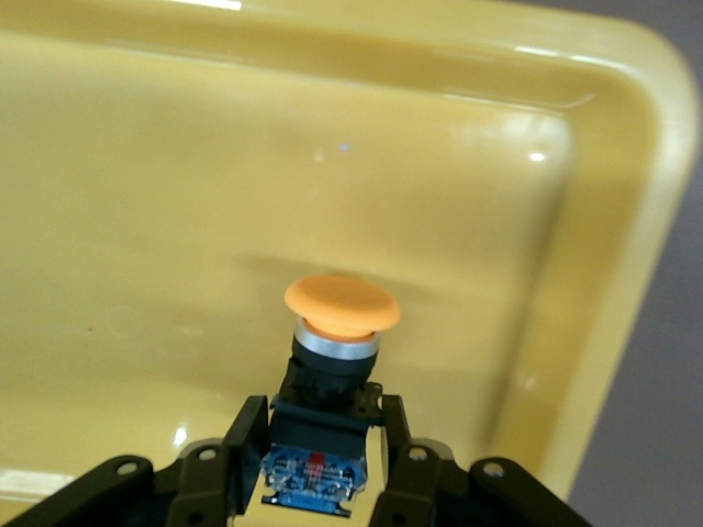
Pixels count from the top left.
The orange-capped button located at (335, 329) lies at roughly 14 cm from the camera.
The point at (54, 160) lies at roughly 16 cm from the camera.
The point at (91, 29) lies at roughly 14 cm from the camera.
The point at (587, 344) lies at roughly 16 cm from the camera.
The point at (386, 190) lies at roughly 16 cm from the camera.
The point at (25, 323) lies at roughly 18 cm from the camera.
